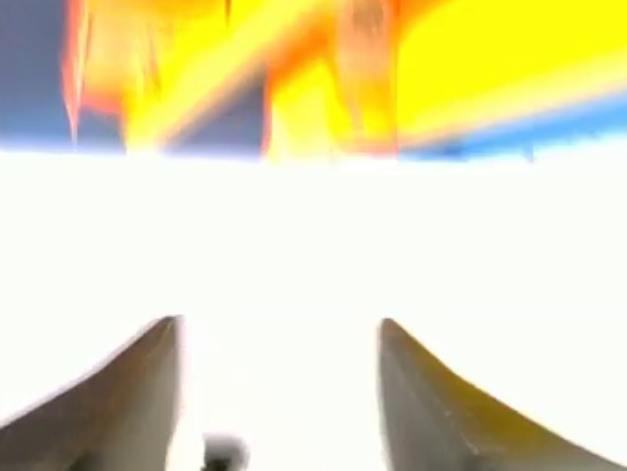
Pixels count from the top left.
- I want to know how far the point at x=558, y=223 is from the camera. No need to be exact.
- about 49cm
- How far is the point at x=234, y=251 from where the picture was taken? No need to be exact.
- about 83cm
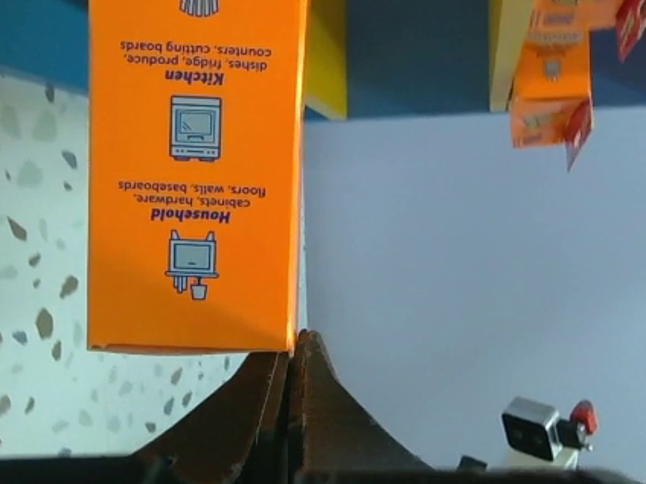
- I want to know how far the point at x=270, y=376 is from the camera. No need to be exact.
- about 11cm
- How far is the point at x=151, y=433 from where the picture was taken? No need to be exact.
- about 48cm
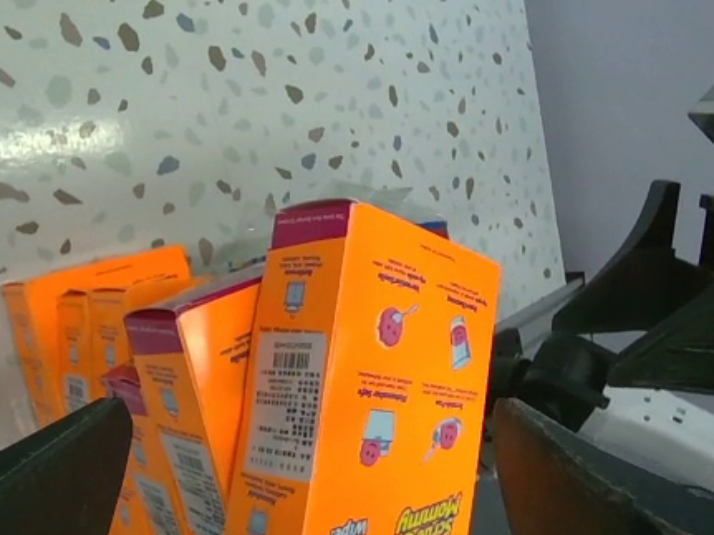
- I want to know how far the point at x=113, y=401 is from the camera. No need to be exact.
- about 13cm
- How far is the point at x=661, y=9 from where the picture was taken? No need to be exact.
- about 76cm
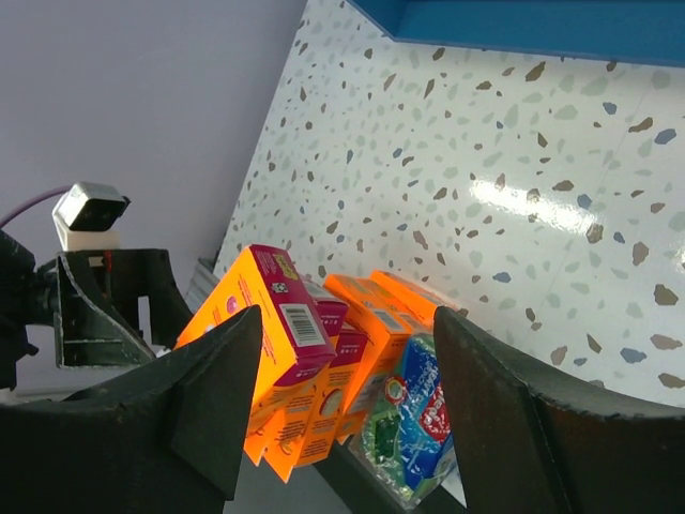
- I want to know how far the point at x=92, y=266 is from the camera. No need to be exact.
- about 38cm
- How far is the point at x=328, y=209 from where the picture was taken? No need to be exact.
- about 64cm
